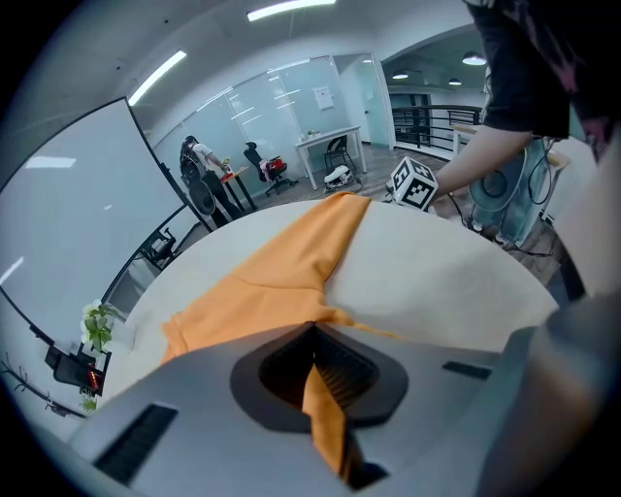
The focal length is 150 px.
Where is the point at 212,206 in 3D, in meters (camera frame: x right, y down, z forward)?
(-1.338, -0.610, 1.749)

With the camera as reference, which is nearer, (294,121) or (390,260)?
(390,260)

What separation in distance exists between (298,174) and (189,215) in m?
3.113

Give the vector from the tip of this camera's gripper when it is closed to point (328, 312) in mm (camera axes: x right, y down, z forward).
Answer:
(9, 6, 25)

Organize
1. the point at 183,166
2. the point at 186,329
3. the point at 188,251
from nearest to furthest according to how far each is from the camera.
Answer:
the point at 186,329
the point at 188,251
the point at 183,166

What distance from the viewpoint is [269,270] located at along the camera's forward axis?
208 millimetres

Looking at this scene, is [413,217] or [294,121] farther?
[294,121]

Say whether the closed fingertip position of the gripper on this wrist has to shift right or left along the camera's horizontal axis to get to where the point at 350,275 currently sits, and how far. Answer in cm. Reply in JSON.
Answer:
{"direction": "right", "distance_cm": 3.8}

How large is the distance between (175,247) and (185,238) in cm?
42.5

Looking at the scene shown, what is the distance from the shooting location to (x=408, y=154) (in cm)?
234.8

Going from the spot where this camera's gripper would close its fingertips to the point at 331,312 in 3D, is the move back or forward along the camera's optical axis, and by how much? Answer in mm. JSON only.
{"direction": "forward", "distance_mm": 24}

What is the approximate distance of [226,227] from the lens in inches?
15.93

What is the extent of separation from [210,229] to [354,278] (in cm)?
116.8

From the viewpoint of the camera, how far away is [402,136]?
2723mm

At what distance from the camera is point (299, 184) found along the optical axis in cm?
282.7

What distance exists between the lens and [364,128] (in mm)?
3322

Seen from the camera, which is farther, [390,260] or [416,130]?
[416,130]

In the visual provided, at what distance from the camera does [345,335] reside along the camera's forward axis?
3.23 inches

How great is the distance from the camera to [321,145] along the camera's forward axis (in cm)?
275.3

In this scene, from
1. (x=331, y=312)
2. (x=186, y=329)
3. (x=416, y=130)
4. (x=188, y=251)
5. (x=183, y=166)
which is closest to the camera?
(x=331, y=312)

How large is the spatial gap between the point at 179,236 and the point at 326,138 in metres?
3.844

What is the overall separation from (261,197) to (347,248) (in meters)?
3.326

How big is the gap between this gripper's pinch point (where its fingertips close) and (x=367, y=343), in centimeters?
4.5

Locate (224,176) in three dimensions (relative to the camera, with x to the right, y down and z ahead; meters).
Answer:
(-1.477, -1.284, 2.149)

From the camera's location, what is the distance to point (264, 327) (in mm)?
148

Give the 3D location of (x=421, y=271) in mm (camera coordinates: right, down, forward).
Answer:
(117, 22, 132)

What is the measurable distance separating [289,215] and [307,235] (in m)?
0.105
